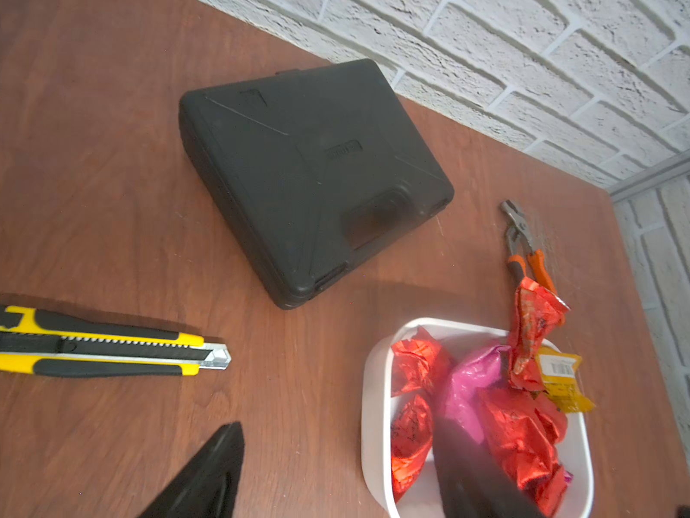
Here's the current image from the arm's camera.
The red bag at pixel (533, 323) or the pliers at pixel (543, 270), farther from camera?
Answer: My answer is the pliers.
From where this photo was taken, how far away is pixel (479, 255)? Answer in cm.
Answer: The depth is 41.8 cm.
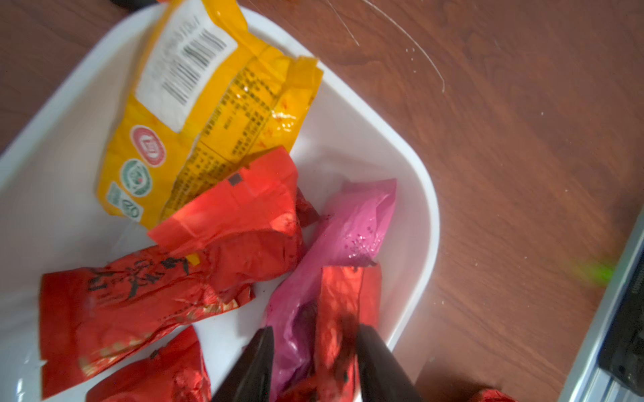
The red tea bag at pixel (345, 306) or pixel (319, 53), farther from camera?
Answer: My answer is pixel (319, 53).
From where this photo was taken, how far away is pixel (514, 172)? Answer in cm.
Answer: The depth is 20.4 cm.
